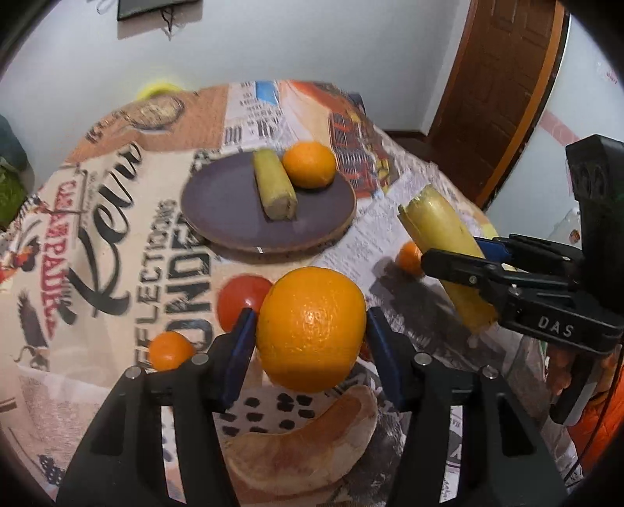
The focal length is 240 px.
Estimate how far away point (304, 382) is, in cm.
9.5
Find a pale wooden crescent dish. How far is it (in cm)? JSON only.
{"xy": [304, 449], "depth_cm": 10.4}
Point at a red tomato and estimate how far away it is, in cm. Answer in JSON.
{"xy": [244, 300], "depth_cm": 14.2}
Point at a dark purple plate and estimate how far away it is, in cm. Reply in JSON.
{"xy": [234, 211], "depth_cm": 24.0}
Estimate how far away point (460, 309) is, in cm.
13.9
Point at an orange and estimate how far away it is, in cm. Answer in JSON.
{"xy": [309, 165], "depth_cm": 25.6}
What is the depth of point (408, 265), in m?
0.216
